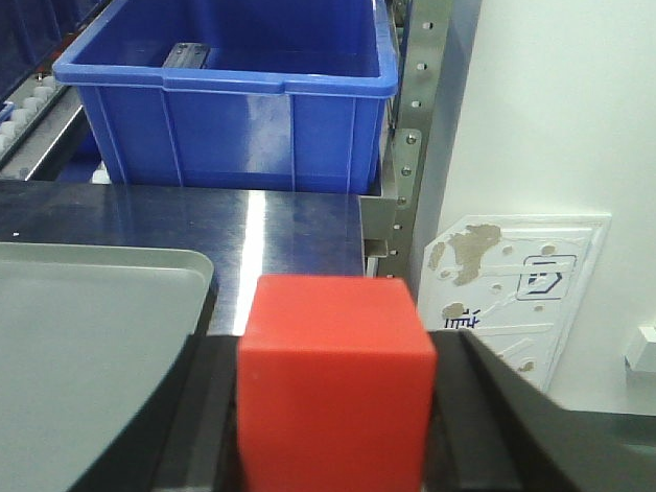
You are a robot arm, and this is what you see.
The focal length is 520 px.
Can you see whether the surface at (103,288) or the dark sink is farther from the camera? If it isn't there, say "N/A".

N/A

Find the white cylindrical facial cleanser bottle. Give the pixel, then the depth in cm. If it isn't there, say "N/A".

N/A

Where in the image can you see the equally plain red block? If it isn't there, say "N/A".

(333,391)

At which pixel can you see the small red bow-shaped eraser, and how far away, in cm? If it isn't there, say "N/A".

N/A

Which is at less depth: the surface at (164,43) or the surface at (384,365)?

The surface at (384,365).

